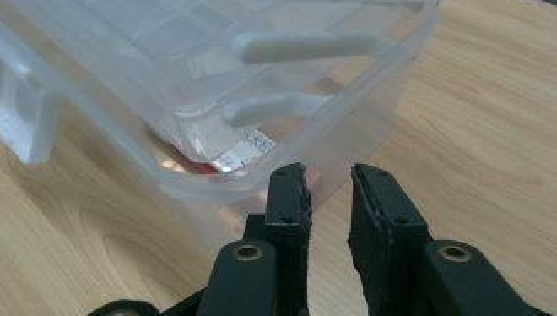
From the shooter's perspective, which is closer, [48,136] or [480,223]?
[48,136]

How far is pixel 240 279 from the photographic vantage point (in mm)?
63

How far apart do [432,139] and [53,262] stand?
0.28m

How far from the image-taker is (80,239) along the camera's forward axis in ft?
0.79

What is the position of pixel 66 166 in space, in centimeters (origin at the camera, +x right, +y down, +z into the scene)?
(-15.4, 0.6, 27.4)

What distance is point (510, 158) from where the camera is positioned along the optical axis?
269mm

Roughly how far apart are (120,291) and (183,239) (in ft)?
0.15

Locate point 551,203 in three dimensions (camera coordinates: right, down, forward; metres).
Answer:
(0.191, 0.032, 0.245)

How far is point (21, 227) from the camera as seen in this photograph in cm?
24.6

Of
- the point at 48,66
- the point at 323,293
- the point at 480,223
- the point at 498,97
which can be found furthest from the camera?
the point at 498,97

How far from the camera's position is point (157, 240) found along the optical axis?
0.779ft

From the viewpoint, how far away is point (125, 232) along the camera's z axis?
242 millimetres

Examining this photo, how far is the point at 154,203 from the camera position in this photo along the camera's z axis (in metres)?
0.25

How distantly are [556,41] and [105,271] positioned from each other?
0.44 m

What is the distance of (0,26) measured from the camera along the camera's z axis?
21.1 cm

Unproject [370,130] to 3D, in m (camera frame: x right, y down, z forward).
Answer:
(0.063, -0.018, 0.249)

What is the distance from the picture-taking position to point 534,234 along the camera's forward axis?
23.2cm

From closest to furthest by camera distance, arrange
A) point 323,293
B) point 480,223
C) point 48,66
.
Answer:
point 48,66, point 323,293, point 480,223

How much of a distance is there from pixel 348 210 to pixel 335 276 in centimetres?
4.7

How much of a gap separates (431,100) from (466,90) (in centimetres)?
3.6

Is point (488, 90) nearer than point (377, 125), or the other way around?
point (377, 125)

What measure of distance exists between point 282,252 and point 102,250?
197 millimetres
